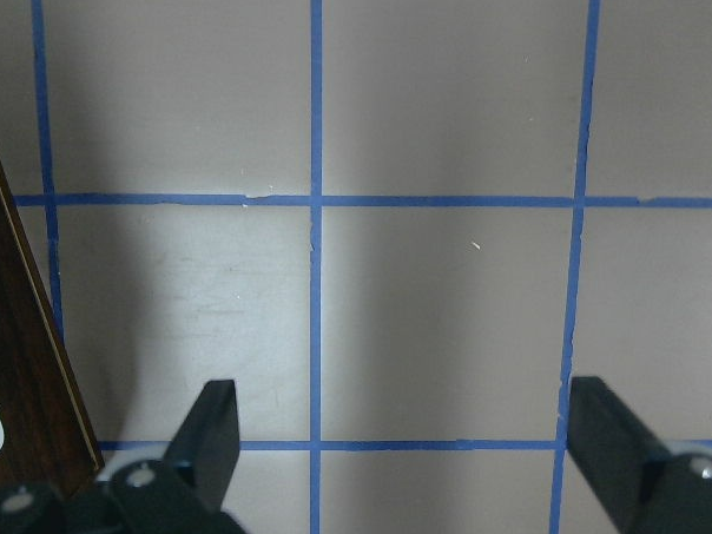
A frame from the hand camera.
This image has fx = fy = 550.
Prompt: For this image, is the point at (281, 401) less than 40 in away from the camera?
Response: yes

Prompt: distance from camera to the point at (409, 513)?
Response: I'd estimate 548 mm.

